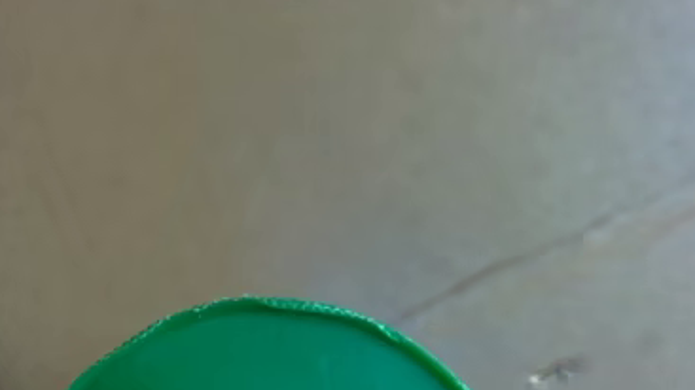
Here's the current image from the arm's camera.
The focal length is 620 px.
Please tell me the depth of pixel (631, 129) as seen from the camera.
Approx. 24.1 centimetres
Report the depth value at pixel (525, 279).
Approx. 24.1 centimetres
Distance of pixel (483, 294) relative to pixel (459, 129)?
Approx. 6.5 centimetres
